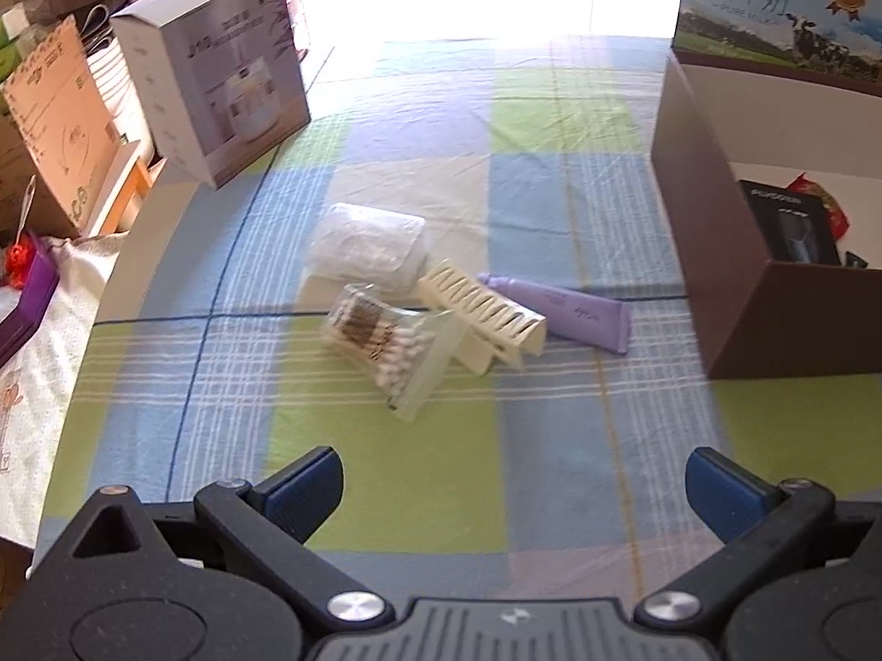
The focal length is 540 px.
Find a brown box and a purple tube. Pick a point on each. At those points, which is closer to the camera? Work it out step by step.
Brown box: pixel (732, 120), depth ≈ 45.0 cm
Purple tube: pixel (591, 320), depth ≈ 36.8 cm
Depths: 36.8 < 45.0
Closer to the camera: purple tube
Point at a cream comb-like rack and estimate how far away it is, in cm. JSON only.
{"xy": [503, 329], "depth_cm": 32.5}
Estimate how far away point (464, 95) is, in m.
0.556
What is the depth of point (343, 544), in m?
0.280
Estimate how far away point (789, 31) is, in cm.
53.0
